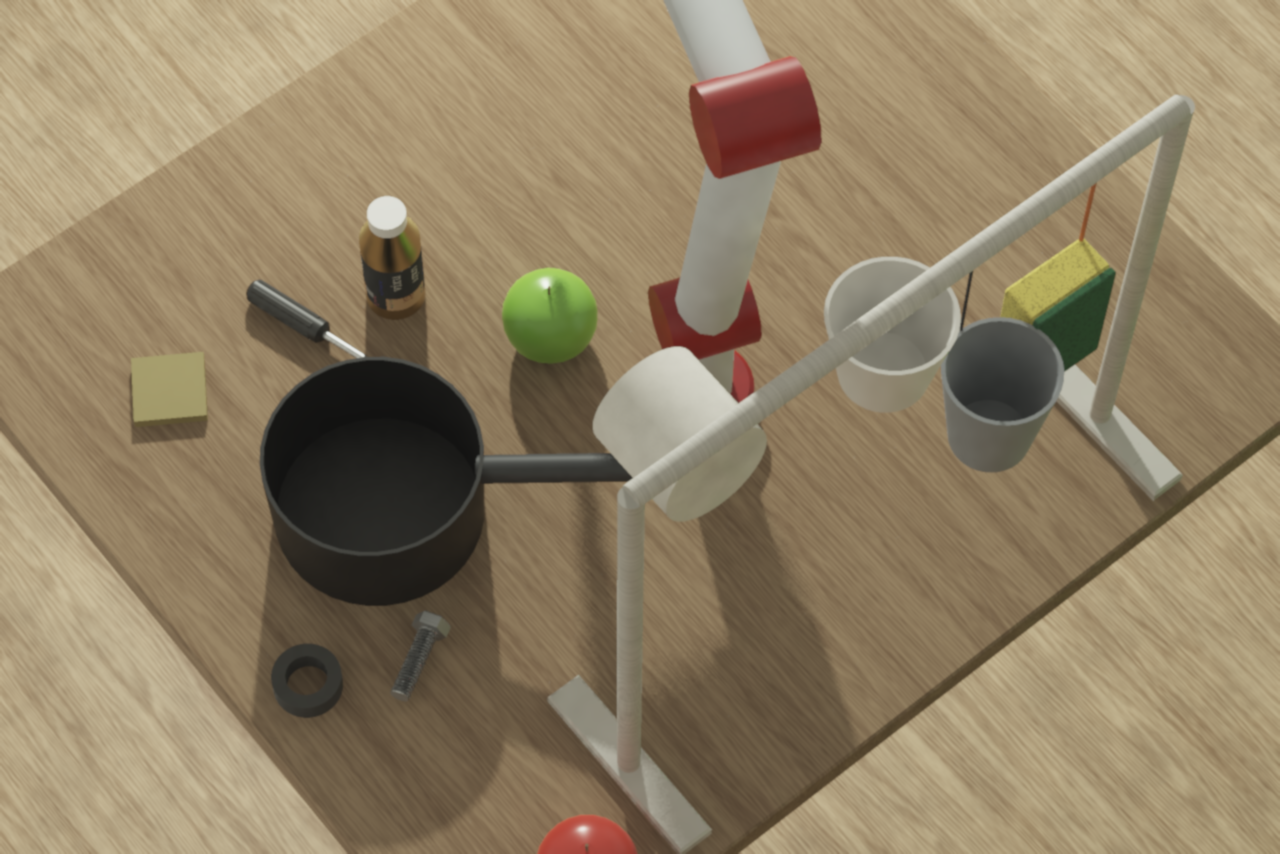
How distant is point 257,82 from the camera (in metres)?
3.987

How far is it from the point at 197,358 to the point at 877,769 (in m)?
1.130

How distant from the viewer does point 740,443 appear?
2228mm

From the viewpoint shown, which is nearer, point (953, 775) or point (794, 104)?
point (794, 104)

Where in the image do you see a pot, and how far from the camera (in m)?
(389, 479), 2.684 m

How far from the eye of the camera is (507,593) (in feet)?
8.670

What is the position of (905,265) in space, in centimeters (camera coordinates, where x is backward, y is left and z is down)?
(-228.2, -17.7, -10.8)

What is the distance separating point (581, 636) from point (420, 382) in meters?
0.232

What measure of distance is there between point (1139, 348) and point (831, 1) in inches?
16.23

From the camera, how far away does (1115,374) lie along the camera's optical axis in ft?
8.631

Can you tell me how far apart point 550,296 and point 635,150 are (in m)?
0.205

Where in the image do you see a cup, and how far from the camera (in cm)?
(998, 391), 241.9 cm

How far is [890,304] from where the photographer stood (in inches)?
87.86

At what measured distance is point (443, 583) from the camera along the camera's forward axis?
2.644 meters

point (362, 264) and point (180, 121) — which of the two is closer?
point (362, 264)

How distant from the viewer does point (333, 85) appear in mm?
2860

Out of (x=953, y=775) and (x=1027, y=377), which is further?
(x=953, y=775)

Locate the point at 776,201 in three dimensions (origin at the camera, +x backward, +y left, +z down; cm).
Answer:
(-281.0, -11.2, -18.5)

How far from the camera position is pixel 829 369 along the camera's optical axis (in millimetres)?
2216
